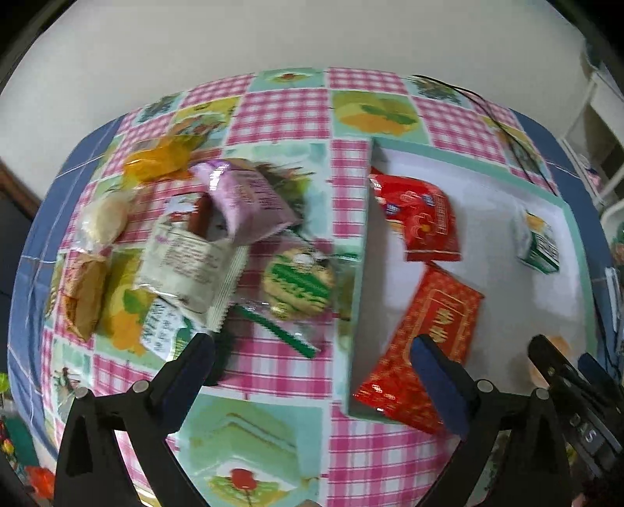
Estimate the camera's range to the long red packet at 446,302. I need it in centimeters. 15.0
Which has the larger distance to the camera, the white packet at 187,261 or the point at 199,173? point at 199,173
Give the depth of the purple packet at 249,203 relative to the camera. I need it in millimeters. 164
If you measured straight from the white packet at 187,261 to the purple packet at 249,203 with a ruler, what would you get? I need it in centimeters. 6.0
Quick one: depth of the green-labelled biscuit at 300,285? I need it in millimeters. 160
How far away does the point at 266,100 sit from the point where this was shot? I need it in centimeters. 26.8
